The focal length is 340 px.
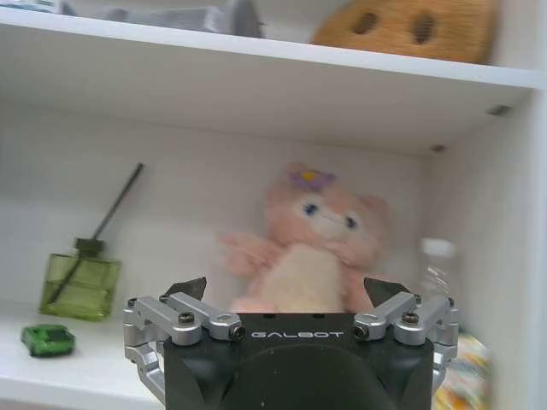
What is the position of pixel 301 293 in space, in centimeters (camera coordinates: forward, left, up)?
(8.6, -0.8, -2.2)

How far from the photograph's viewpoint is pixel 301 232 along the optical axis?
0.093 m

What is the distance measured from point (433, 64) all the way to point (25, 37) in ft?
0.282

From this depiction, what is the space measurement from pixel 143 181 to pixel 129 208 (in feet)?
0.034

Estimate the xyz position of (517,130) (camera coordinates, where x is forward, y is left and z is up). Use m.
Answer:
(0.068, -0.051, 0.016)

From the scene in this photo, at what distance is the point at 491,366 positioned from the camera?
0.220ft

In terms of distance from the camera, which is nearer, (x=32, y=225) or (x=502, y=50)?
(x=502, y=50)

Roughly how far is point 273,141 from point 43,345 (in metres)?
0.083

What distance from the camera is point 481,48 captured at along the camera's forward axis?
0.077 metres

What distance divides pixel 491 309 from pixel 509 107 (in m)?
0.043

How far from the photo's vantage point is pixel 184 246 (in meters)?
0.111

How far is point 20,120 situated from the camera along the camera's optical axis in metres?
0.118

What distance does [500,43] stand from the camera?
7.8 centimetres

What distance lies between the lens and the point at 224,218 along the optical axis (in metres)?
0.111

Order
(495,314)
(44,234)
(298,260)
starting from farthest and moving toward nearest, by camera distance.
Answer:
(44,234) > (298,260) > (495,314)

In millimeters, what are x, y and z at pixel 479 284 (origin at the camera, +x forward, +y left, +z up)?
(74, -47, -17)

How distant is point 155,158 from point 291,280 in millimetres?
63

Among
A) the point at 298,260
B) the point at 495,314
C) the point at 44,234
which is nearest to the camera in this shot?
the point at 495,314

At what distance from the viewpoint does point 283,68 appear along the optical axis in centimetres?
6.9

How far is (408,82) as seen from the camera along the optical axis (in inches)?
2.63

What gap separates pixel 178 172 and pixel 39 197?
0.049 m

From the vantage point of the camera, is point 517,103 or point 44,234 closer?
point 517,103

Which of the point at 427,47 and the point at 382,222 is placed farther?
the point at 382,222
